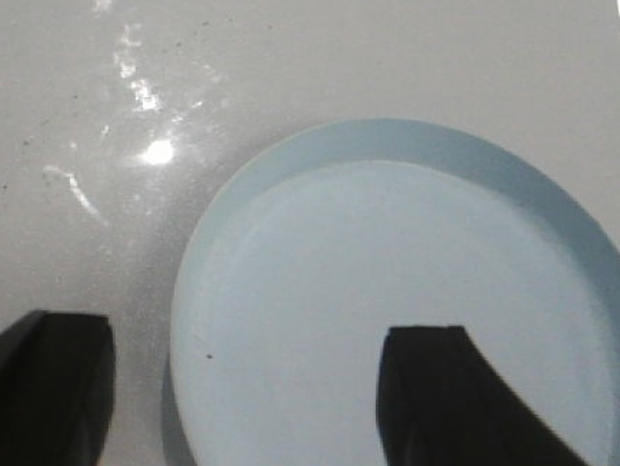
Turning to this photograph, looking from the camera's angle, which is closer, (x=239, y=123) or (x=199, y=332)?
(x=199, y=332)

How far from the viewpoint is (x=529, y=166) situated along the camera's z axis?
0.995 ft

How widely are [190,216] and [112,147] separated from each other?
1.73 inches

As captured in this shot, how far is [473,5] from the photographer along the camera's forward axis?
35.8 centimetres

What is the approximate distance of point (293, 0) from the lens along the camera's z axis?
33.4 centimetres

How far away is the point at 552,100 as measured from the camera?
343 millimetres

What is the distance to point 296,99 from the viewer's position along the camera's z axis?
31.1cm

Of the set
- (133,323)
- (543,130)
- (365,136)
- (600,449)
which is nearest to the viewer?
(133,323)

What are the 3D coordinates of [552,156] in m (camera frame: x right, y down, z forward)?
(0.110, -0.035, 0.329)

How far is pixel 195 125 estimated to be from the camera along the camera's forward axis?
29.4 centimetres

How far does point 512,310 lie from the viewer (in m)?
0.291

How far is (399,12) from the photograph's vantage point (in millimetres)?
346

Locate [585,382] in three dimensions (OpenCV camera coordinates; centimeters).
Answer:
(10.6, 5.8, 28.5)

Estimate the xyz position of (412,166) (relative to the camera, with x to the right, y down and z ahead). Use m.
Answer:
(0.045, -0.029, 0.310)

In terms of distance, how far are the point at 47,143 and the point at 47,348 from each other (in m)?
0.194

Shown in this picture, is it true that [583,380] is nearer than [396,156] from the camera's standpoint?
Yes

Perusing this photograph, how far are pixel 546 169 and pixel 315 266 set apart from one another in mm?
122

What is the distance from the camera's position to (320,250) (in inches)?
11.14

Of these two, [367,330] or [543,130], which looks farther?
[543,130]

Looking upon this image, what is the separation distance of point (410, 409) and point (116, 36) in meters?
0.255

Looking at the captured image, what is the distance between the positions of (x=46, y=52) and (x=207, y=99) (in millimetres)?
72

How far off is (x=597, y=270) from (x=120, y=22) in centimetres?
23.2

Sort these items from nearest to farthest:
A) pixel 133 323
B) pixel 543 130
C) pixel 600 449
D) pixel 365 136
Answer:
pixel 133 323
pixel 600 449
pixel 365 136
pixel 543 130
